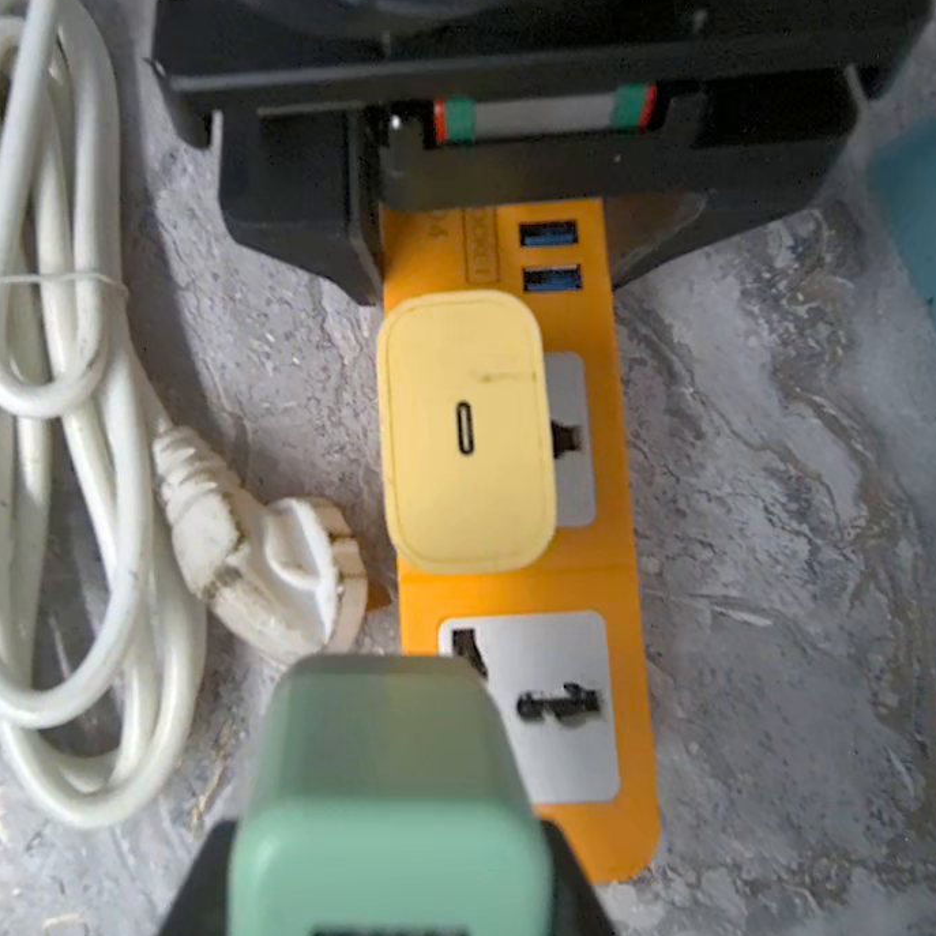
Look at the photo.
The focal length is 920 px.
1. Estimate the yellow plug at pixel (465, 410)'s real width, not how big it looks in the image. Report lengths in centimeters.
roughly 3 centimeters
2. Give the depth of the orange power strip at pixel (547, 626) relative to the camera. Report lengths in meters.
roughly 0.18 meters
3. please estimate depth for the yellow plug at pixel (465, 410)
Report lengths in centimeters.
roughly 15 centimeters
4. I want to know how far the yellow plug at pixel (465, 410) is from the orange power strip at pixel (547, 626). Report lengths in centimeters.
roughly 6 centimeters
